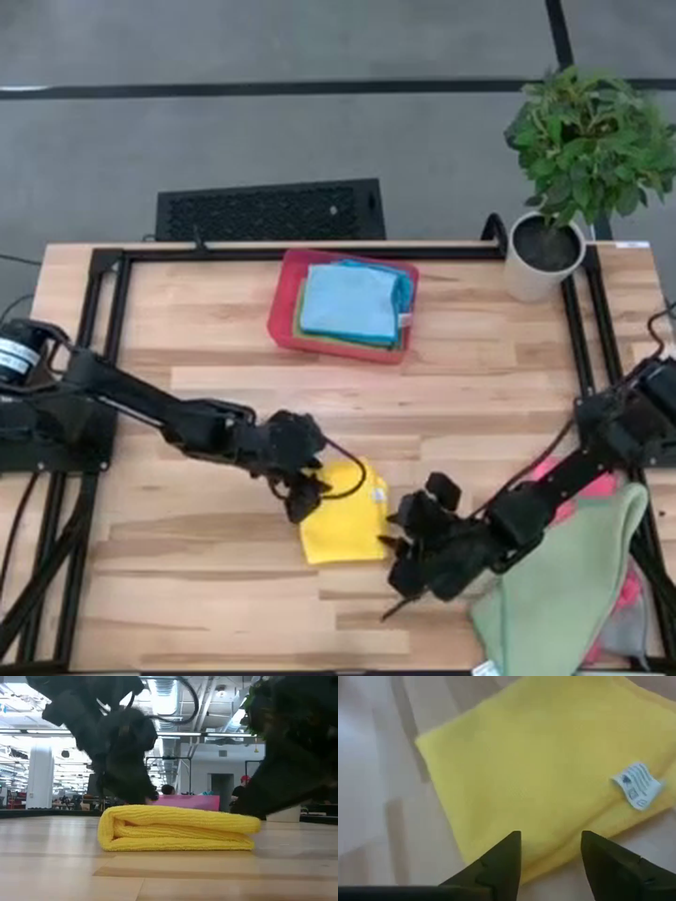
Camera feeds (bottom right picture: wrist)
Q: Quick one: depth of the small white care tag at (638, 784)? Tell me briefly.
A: The depth of the small white care tag at (638, 784) is 0.121 meters.
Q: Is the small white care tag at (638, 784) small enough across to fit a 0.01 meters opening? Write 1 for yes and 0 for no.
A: 0
